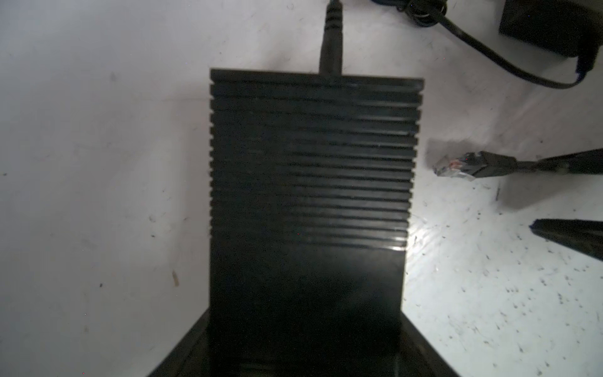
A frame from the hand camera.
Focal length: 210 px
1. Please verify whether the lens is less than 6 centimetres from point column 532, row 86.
Nope
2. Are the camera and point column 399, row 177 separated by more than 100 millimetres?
Nope
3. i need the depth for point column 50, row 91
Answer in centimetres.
11.2
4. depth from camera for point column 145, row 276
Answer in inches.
4.5
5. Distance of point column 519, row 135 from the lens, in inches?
4.9
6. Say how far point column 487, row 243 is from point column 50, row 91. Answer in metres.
0.254
